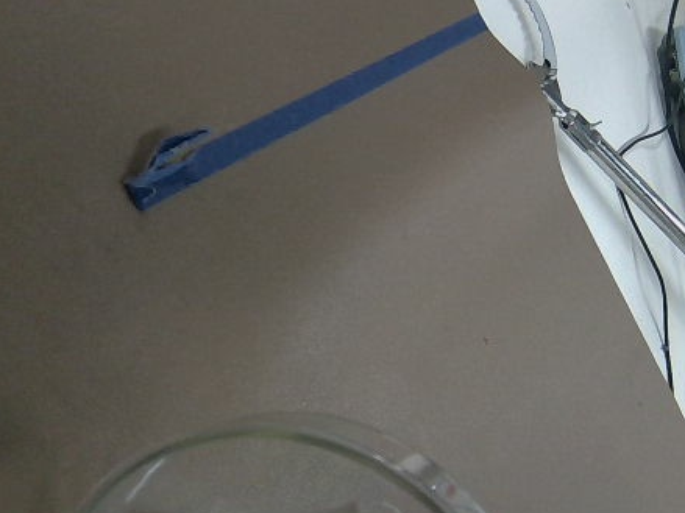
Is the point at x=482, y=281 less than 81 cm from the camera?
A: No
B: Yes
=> B: Yes
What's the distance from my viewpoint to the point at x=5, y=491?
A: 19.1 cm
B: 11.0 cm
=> A: 19.1 cm
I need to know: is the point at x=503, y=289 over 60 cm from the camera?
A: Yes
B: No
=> B: No
